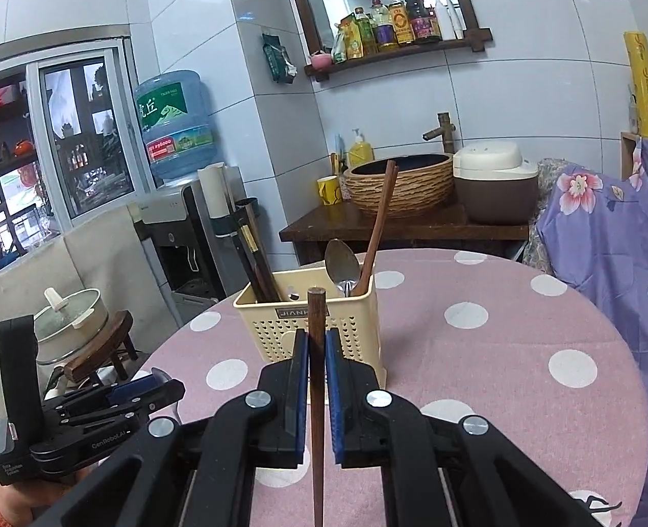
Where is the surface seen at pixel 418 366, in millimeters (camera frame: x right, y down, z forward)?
(123, 134, 380)

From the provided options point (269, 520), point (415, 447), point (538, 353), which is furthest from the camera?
point (538, 353)

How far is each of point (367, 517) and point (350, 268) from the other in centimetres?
25.1

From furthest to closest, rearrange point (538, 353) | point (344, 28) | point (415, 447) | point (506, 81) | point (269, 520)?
point (344, 28) → point (506, 81) → point (538, 353) → point (269, 520) → point (415, 447)

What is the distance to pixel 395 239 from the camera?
2.872ft

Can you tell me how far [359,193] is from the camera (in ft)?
3.051

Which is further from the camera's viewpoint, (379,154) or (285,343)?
(379,154)

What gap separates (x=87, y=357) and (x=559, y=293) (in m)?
0.920

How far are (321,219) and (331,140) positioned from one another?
44.5 cm

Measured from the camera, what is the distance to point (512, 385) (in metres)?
0.302

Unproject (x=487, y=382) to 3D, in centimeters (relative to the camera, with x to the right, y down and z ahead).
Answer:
(19.6, 14.3, 32.0)

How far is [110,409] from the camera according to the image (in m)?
0.168

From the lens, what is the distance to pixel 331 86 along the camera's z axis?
1191mm

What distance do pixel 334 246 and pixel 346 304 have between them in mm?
68

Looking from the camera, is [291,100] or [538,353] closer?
[538,353]

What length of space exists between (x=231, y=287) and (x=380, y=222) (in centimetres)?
92.1

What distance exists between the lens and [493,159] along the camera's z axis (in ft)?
2.076

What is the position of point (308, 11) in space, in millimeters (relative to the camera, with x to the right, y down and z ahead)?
(-59, -1084, 1031)

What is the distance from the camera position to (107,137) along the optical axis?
99.2 cm

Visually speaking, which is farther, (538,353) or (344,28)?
(344,28)

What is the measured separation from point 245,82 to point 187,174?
383mm

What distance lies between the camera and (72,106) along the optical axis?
832 millimetres

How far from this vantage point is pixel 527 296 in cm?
43.5
